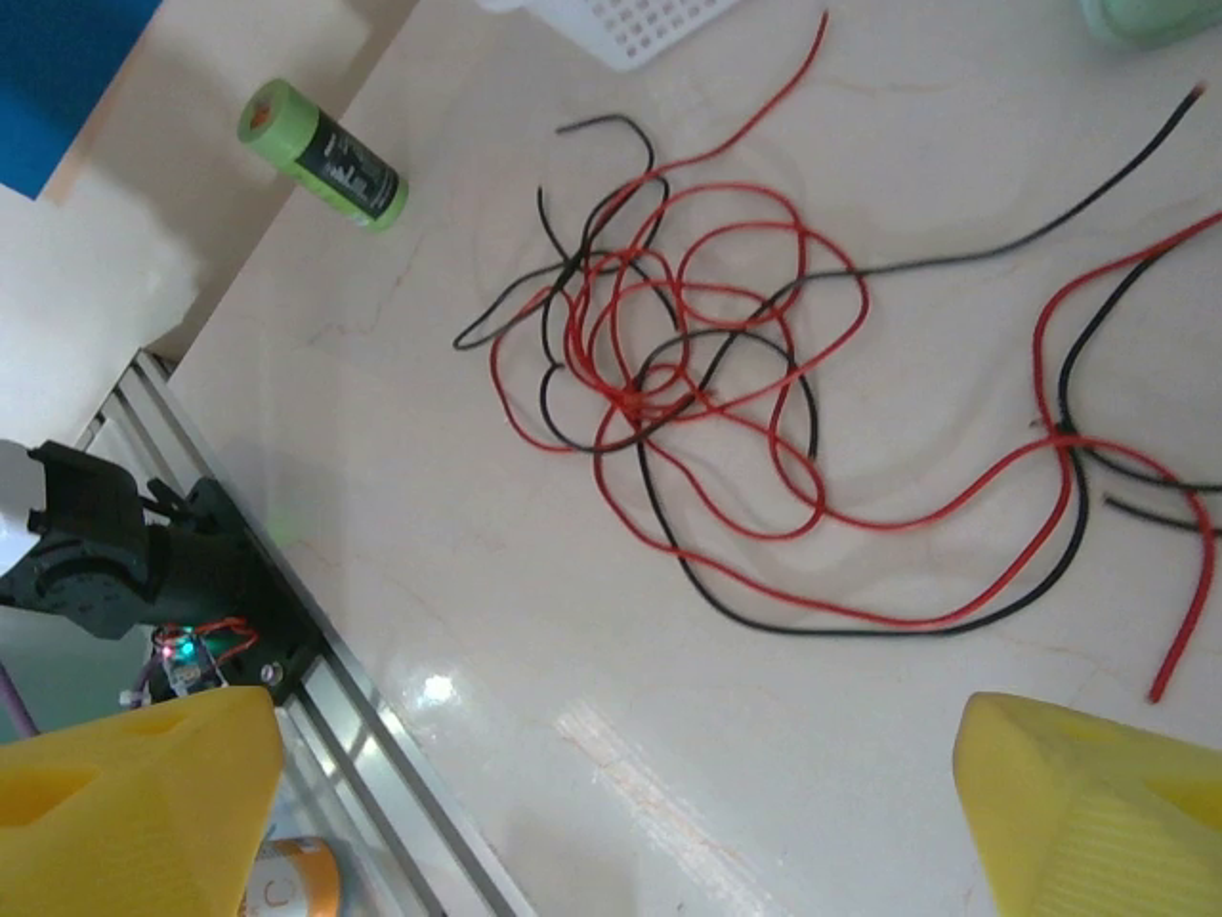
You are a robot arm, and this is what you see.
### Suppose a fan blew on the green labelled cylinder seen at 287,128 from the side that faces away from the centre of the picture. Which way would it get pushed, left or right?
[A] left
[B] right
B

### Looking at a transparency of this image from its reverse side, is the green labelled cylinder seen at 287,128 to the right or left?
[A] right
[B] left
A

